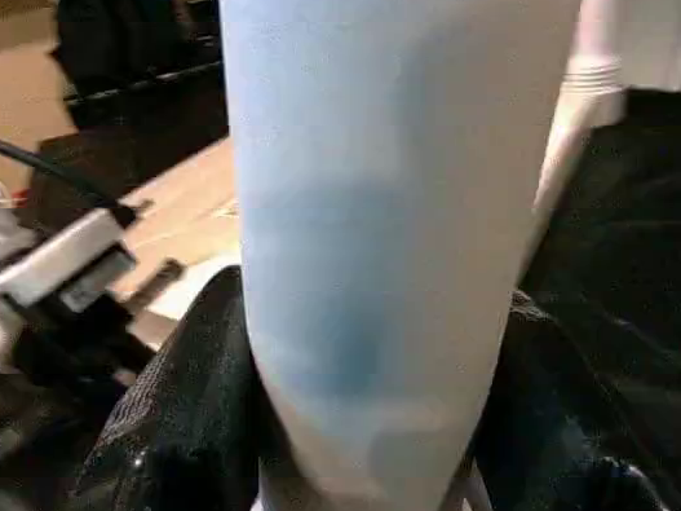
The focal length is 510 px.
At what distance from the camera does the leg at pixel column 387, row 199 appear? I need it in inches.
2.0 in.
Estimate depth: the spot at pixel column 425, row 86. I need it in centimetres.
4.6 cm.
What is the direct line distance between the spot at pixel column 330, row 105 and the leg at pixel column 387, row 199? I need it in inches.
0.4 in.
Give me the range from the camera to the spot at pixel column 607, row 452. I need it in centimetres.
5.5 cm.
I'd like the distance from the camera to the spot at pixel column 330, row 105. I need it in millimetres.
48 mm.
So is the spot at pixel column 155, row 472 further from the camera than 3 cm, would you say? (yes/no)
Yes.
